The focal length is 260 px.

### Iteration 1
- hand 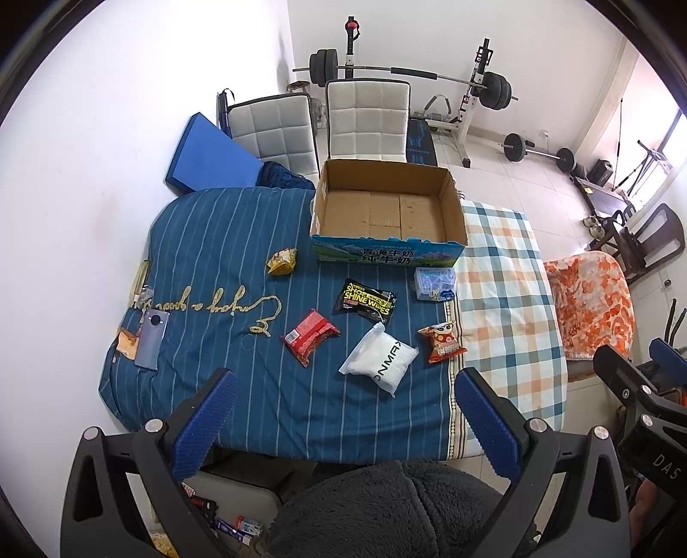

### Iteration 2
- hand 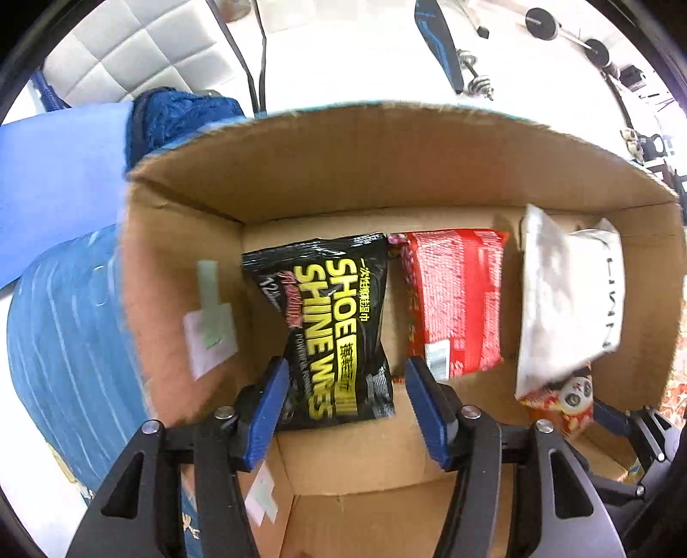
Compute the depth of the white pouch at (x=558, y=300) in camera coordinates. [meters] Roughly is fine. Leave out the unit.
0.12

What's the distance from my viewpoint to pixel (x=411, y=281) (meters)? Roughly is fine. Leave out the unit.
0.13

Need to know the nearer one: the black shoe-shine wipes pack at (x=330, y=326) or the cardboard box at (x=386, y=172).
cardboard box

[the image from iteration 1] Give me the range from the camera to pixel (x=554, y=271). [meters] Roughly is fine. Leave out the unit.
0.66

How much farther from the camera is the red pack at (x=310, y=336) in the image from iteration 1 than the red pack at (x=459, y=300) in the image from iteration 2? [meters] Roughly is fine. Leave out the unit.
0.36

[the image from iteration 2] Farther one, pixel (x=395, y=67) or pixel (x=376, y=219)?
pixel (x=395, y=67)

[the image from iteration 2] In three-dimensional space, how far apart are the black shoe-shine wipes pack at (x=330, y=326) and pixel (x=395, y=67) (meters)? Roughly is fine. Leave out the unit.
0.57

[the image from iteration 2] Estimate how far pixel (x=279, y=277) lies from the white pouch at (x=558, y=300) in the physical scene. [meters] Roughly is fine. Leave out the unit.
0.16

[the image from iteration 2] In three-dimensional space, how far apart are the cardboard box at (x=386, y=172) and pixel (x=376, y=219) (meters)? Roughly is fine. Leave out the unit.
0.05

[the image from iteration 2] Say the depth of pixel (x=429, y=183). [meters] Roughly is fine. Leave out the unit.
0.12

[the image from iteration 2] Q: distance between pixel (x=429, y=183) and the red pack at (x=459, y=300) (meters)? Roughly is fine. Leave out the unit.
0.06

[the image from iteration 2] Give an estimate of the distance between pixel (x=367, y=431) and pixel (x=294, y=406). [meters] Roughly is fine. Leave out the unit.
0.06

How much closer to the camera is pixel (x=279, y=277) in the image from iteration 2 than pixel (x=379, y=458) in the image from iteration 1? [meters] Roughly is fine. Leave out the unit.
0.27

